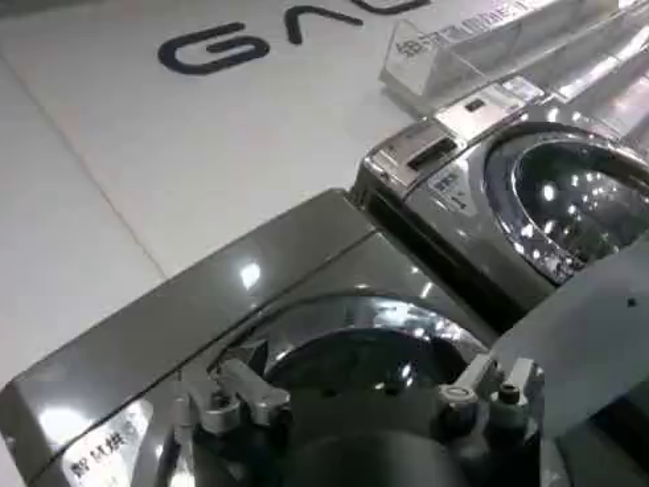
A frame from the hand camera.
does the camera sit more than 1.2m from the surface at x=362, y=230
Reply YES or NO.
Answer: NO
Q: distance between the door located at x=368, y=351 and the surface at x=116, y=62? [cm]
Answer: 224.8cm
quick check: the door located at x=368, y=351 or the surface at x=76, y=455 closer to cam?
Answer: the surface at x=76, y=455
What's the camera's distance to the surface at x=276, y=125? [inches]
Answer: 87.8in
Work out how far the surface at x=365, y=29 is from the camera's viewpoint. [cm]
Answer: 290.9cm
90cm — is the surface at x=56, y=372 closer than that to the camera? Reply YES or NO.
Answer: YES
